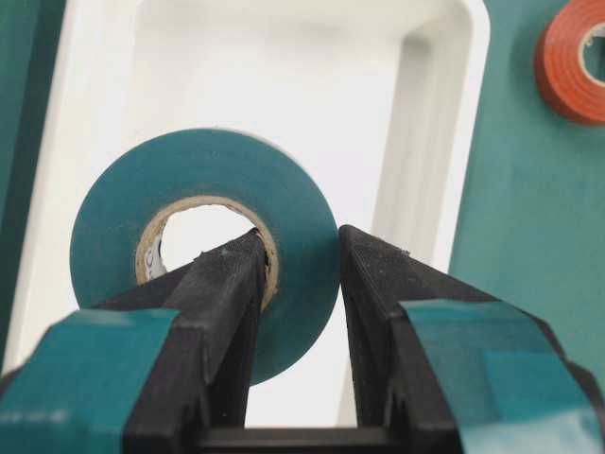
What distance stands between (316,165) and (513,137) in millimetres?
118

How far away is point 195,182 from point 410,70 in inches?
10.11

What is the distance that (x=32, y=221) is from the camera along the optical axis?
12.52 inches

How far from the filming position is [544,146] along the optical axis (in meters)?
0.354

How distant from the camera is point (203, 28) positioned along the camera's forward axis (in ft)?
1.188

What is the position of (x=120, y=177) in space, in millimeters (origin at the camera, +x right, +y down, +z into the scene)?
(-38, -10, 131)

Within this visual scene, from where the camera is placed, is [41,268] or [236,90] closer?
[41,268]

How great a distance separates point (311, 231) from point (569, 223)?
0.887 ft

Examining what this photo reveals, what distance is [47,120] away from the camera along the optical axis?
0.321m

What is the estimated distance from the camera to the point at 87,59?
0.336m

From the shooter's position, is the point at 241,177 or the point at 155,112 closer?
the point at 241,177

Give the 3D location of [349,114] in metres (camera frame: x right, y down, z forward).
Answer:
(0.033, -0.064, 0.359)

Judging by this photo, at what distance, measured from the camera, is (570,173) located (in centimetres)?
35.4

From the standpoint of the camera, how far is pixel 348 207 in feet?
1.176

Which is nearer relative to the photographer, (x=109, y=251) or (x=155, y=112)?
(x=109, y=251)

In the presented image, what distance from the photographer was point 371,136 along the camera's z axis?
35.8 cm

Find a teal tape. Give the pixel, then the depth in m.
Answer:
(122, 217), 0.133 m

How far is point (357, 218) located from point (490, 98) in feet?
0.346
